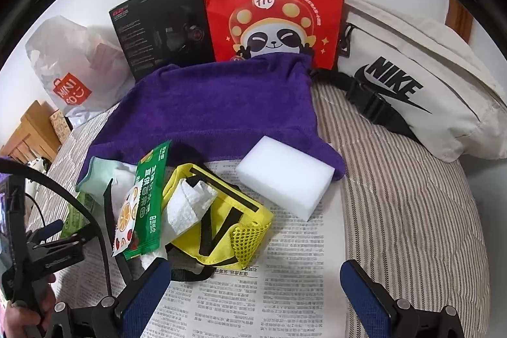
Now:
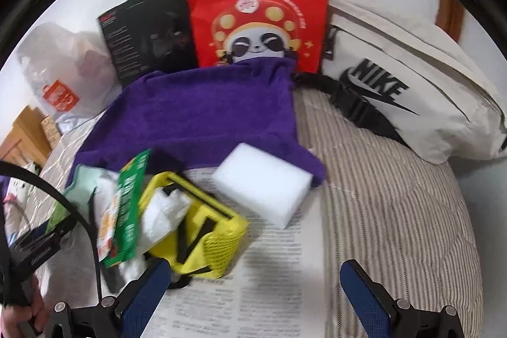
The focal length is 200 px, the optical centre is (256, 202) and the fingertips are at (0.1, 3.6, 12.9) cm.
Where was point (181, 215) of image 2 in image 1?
[206, 206]
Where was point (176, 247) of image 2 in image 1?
[199, 239]
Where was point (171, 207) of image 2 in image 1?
[197, 197]
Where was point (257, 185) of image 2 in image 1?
[282, 178]
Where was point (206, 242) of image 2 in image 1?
[232, 234]
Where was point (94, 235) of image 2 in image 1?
[112, 227]
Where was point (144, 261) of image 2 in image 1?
[165, 253]
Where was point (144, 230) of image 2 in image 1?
[168, 222]
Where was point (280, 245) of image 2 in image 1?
[304, 237]
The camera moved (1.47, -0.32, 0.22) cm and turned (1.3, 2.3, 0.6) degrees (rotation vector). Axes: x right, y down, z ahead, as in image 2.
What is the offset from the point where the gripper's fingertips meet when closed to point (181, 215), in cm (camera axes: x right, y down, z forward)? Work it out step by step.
In image 1: (206, 206)
Lens distortion: too large to triangulate
Estimated depth: about 15.7 cm
Right of the camera: about -6.2 cm
Down from the camera: about 1.0 cm
From the fingertips = (right, down, depth) - fingertips = (-6.2, 1.0, 15.7) - (0.1, 3.6, 12.9) = (-6.3, -2.6, 2.8) cm
Between the fingers? no
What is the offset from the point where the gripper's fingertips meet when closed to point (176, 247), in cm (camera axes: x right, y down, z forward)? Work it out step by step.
In image 1: (199, 239)
Lens distortion: too large to triangulate
Estimated depth: about 16.2 cm
Right of the camera: about -7.0 cm
Down from the camera: about 3.9 cm
From the fingertips = (right, down, depth) - fingertips = (-7.0, 3.9, 16.2) - (0.1, 3.6, 12.9) = (-7.1, 0.3, 3.3) cm
Between the fingers? no
